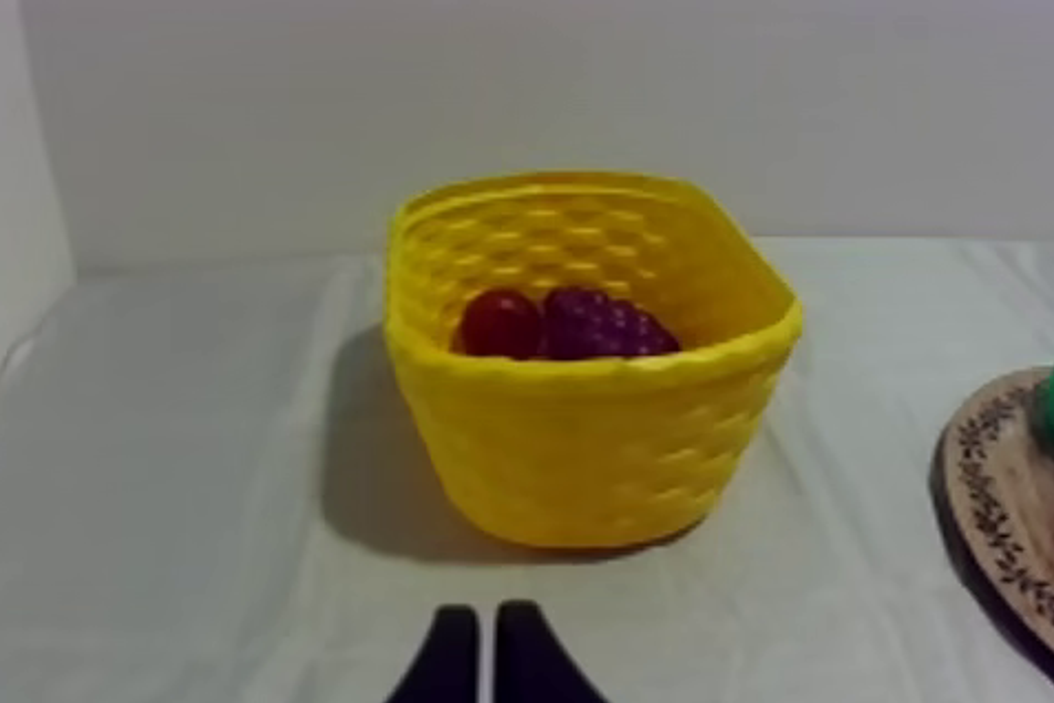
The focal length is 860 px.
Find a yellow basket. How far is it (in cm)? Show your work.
Pixel: (586, 449)
Endpoints: (392, 360), (785, 360)
Apparent size = 785 - 392 = 393 px
Physical size: about 16.8 cm
Depth = focal length * physical size / apparent size = 860 * 16.8 / 393 = 36.8 cm
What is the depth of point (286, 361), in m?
0.56
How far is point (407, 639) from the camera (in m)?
0.36
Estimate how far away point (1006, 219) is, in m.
0.66
